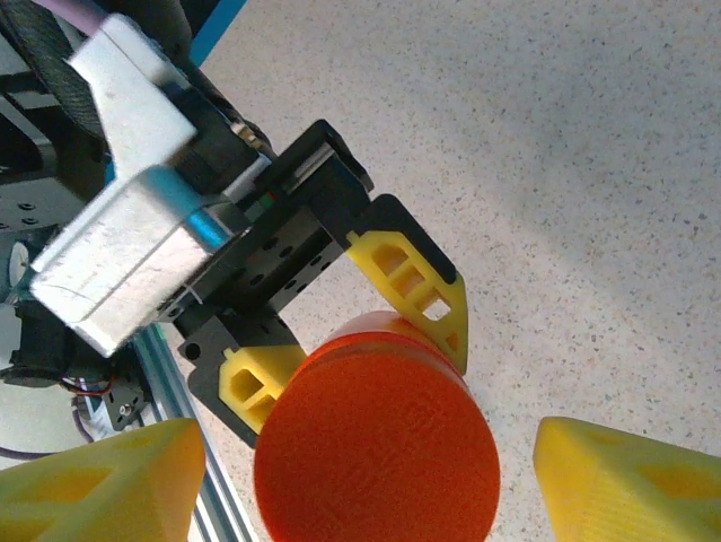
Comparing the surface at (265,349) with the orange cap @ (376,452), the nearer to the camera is the orange cap @ (376,452).
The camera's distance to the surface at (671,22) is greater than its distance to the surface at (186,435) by 24.2 cm.
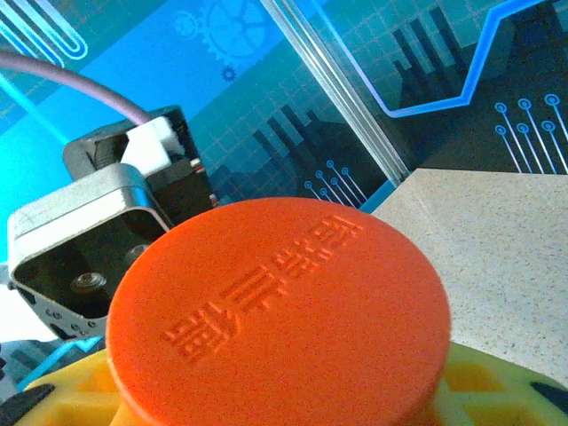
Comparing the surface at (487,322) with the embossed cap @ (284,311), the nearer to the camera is the embossed cap @ (284,311).
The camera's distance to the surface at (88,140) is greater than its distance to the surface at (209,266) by 12.1 cm.
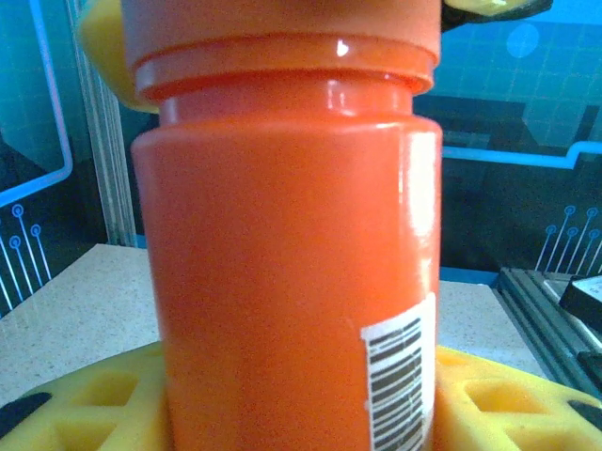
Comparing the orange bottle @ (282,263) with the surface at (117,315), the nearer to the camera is the orange bottle @ (282,263).
